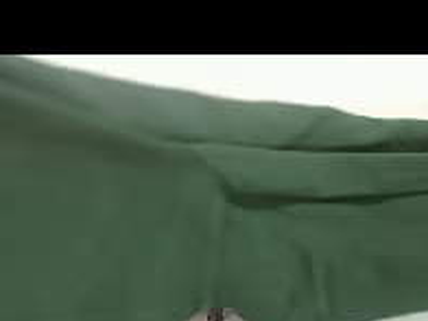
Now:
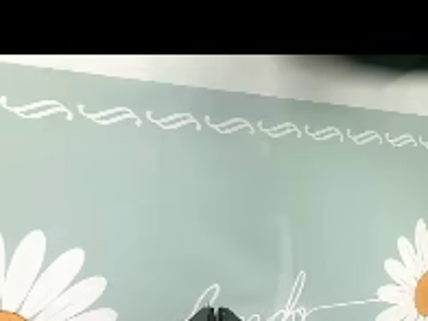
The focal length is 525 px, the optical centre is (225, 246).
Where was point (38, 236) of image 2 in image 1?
out of view
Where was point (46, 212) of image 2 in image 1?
out of view
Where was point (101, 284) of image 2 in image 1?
out of view
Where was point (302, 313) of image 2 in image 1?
out of view
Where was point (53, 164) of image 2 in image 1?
out of view
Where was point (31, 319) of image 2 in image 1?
out of view
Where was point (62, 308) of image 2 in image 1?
out of view
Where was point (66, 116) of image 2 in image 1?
out of view
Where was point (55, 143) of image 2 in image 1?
out of view
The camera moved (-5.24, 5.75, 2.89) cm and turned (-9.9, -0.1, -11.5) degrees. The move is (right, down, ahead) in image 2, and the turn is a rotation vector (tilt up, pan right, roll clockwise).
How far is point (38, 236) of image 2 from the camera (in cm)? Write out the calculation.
Match in image 1: out of view, so can't triangulate
Depth by eye ≈ 25.8 cm
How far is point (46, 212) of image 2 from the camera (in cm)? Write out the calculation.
Match in image 1: out of view, so can't triangulate
Depth by eye ≈ 25.8 cm
